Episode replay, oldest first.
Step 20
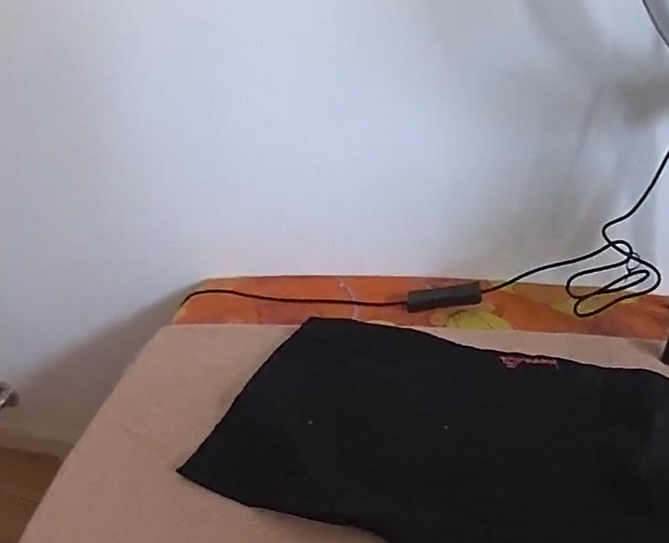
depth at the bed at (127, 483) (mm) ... 346
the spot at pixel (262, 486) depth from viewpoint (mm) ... 332
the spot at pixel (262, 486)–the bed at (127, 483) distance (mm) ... 100
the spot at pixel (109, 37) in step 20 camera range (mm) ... 520
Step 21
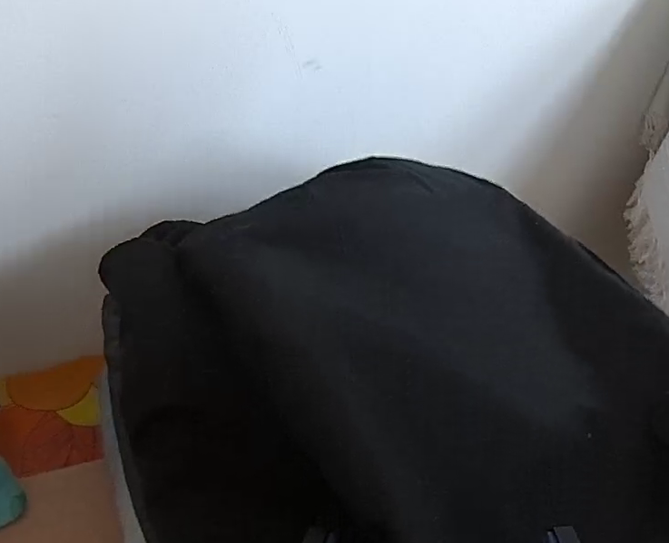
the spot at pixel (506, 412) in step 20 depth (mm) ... 365
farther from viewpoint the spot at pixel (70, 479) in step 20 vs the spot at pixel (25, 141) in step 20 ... spot at pixel (25, 141) in step 20
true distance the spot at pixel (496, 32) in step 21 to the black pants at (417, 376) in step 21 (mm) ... 255
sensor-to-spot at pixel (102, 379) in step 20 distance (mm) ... 734
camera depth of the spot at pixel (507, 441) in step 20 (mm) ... 340
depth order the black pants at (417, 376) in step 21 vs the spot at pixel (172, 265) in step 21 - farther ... spot at pixel (172, 265) in step 21
